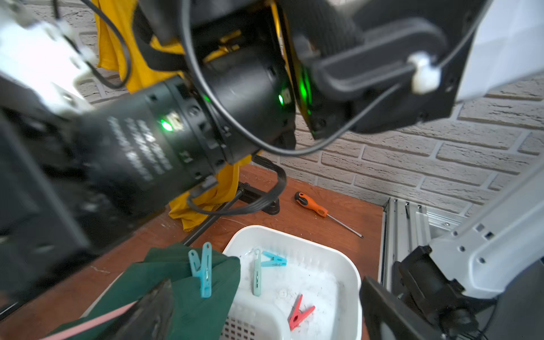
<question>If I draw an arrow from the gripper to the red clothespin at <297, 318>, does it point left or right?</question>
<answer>right</answer>
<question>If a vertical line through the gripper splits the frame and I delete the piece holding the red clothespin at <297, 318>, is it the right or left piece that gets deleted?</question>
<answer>right</answer>
